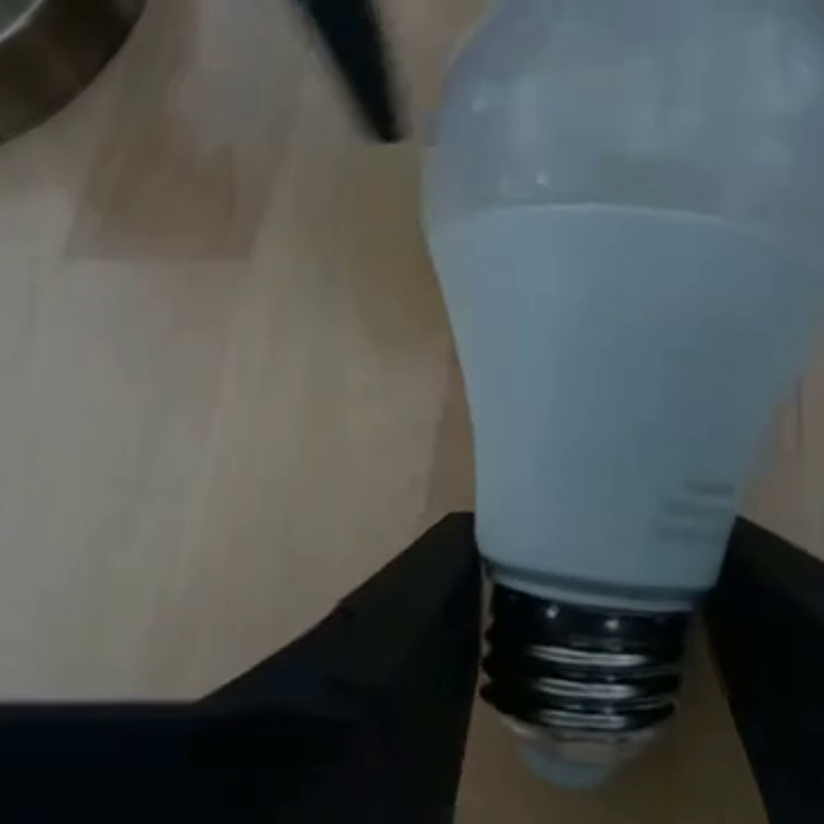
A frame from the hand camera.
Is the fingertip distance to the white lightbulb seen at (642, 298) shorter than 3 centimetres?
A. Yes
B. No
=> B. No
